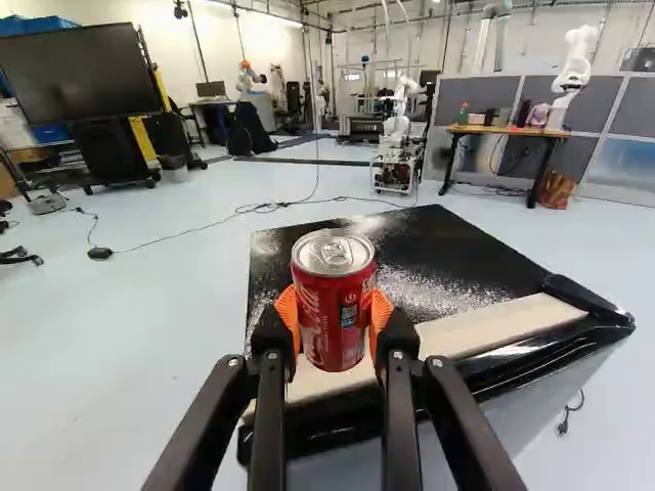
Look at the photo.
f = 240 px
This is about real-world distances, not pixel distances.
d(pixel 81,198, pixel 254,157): 2.9 metres.
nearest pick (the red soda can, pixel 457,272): The red soda can.
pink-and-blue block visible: No.
